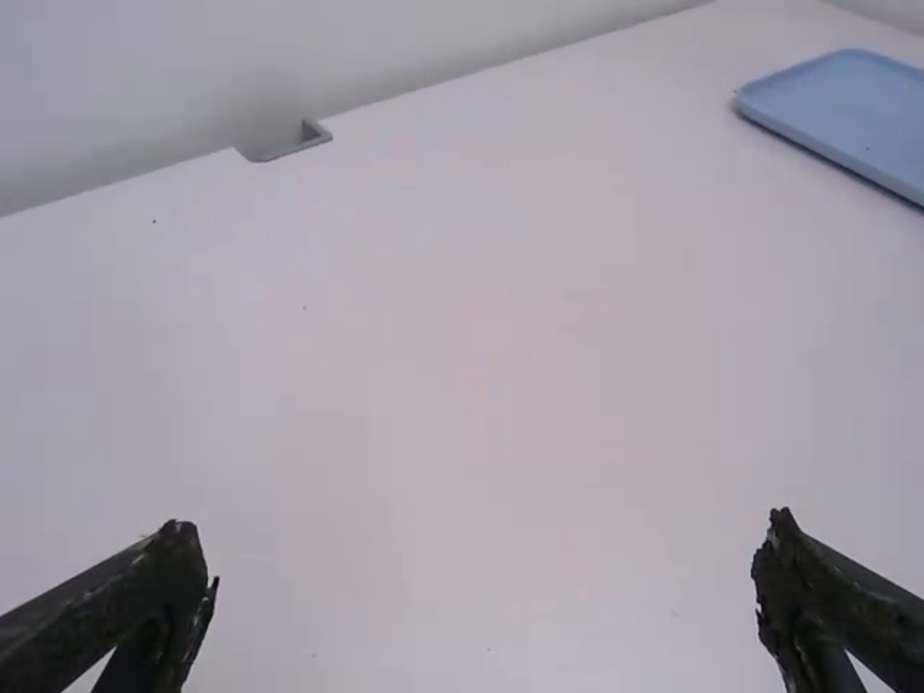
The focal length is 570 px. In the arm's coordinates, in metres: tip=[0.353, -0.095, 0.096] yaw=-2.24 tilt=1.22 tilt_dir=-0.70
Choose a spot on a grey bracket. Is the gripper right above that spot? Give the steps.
Grey bracket: at (311, 137)
Going straight down, the gripper lands: below the image
Gap right in the image ≈ -0.118 m
Gap up in the image ≈ 0.382 m
Image right, in the arm's axes = (cos(yaw), sin(yaw)) = (cos(-2.24), sin(-2.24)) = (-0.620, -0.784)
Image up, in the arm's axes = (-sin(yaw), cos(yaw)) = (0.784, -0.620)
Move = gap right · image right + gap up · image up = -0.118 · (-0.620, -0.784) + 0.382 · (0.784, -0.620) = (0.373, -0.144) m
New position = tip + move = (0.353, -0.095) + (0.373, -0.144) = (0.726, -0.239) m
Distance to move = √(0.373² + (-0.144)²) = 0.400 m
Lined up (within 0.02 m)? 0.400 ≥ 0.02, so no
